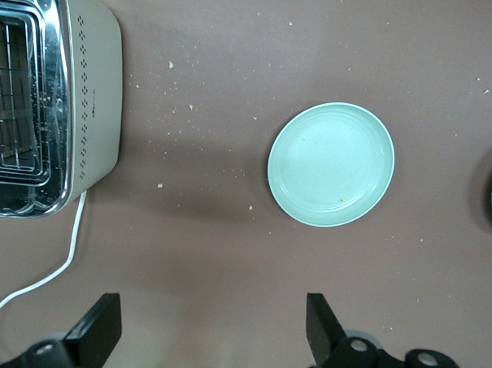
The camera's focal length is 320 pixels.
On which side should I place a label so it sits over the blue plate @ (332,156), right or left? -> Right
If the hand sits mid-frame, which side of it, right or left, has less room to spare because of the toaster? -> Left
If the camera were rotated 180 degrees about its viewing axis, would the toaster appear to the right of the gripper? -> Yes
